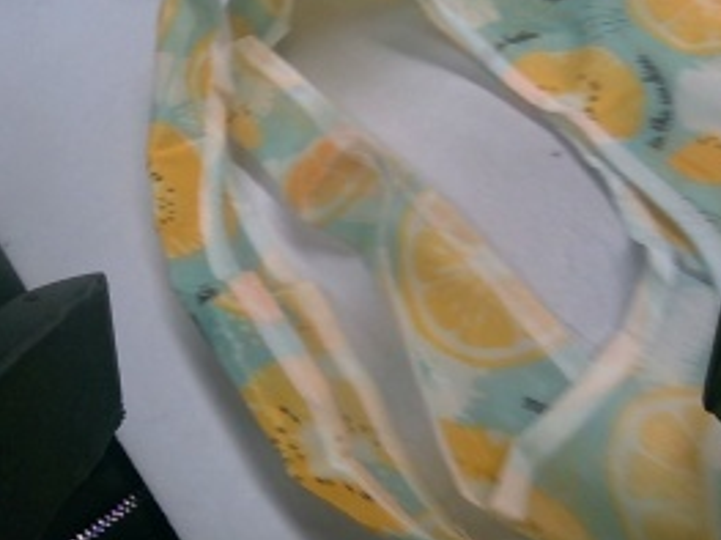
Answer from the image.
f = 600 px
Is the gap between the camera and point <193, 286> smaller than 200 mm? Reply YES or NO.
YES
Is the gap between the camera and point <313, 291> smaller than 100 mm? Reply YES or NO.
NO
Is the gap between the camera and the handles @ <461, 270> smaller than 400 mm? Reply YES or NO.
YES
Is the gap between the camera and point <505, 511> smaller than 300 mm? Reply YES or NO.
YES
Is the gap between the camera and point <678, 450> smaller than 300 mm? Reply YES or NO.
YES
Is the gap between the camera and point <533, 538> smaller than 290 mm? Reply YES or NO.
YES
